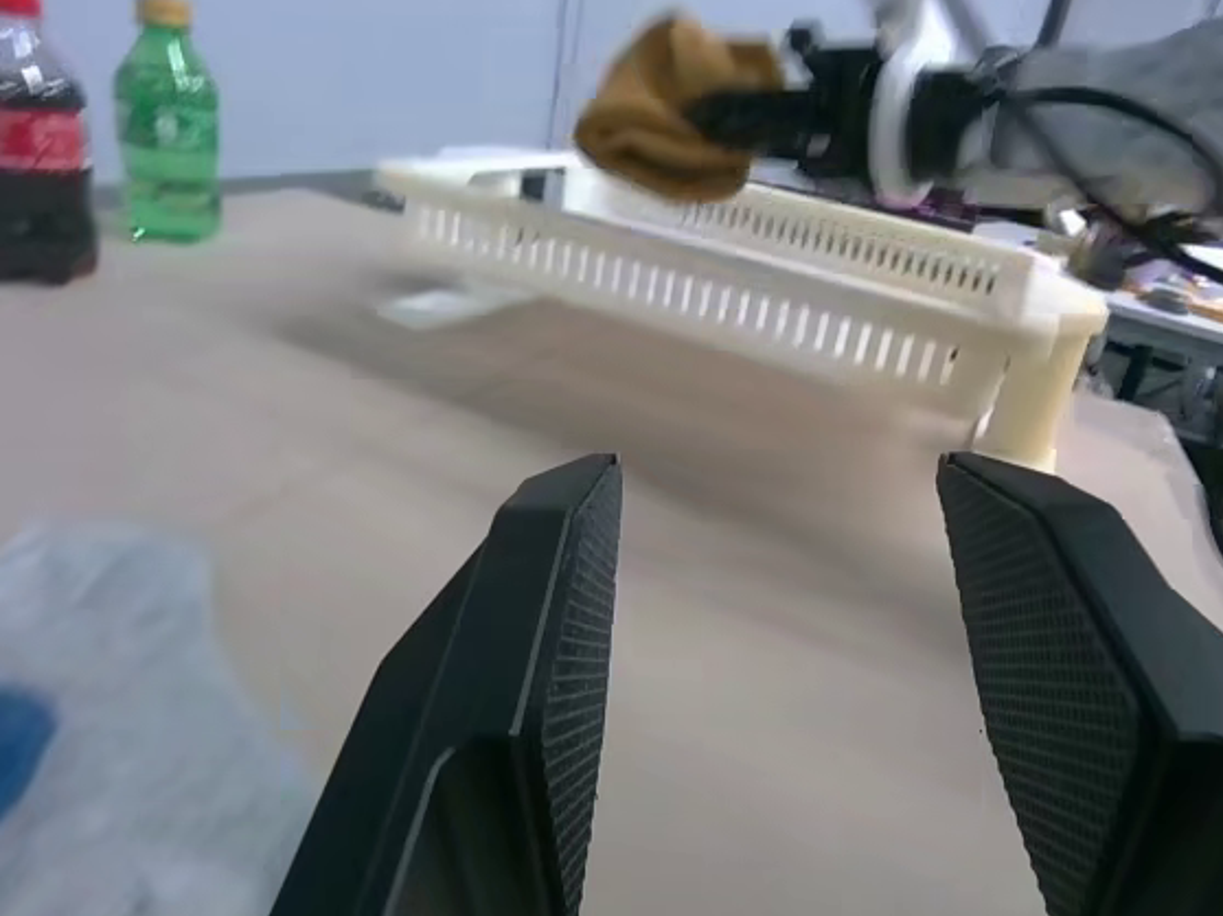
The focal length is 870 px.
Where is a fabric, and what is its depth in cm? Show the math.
Position in the image: (636, 134)
Opposite edges: (648, 186), (707, 30)
Apparent size = sqrt((707 - 648)^2 + (186 - 30)^2) = 167 px
Real size ≈ 7.6 cm
Depth = focal length * real size / apparent size = 870 * 7.6 / 167 = 39.6 cm
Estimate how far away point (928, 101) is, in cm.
35.5
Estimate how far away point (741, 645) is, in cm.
28.5
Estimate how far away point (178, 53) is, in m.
0.54
